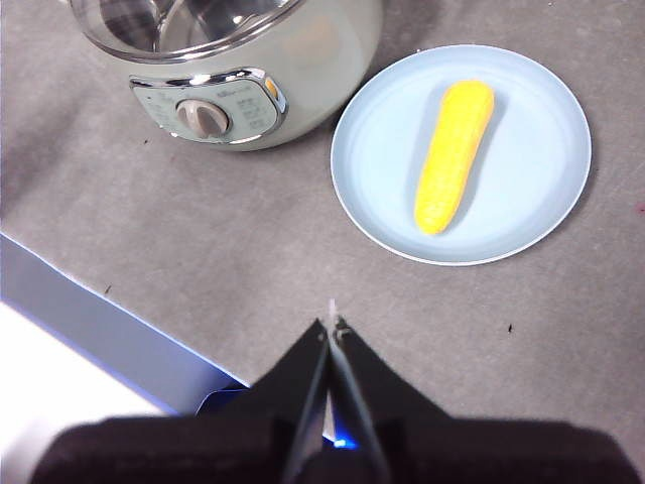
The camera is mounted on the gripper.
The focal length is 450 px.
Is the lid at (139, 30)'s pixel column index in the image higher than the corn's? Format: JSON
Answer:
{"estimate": "no"}
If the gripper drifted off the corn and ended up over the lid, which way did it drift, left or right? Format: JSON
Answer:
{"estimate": "left"}
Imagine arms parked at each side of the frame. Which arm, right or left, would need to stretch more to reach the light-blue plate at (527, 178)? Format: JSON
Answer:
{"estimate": "left"}
